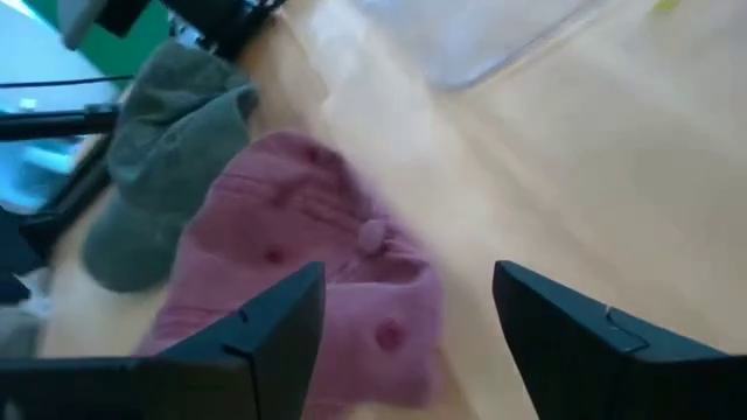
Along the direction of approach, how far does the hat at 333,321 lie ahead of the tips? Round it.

About 1 in.

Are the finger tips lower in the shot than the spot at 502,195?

Yes.

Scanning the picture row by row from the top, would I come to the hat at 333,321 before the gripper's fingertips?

No.

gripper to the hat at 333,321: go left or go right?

Left.

